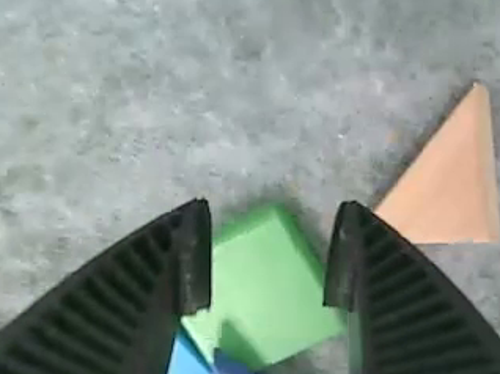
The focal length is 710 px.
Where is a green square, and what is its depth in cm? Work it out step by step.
Position in the image: (266, 315)
Edge pixels: (222, 229), (282, 358)
Size in the image = √((282 − 222)² + (358 − 229)²) = 142 px
Actual size ≈ 3.6 cm
Depth = focal length × actual size / size in the image = 710 × 3.6 / 142 = 18.0 cm
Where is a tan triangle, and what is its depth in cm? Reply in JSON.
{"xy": [444, 201], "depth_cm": 16.2}
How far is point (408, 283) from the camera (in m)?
0.11
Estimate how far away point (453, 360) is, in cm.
9.1
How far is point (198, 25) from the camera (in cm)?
16.3
